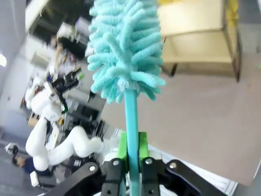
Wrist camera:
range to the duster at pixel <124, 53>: 4.3in
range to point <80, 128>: 40.3in
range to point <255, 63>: 19.6in
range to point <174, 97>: 31.3in
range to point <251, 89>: 19.5in
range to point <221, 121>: 22.3in
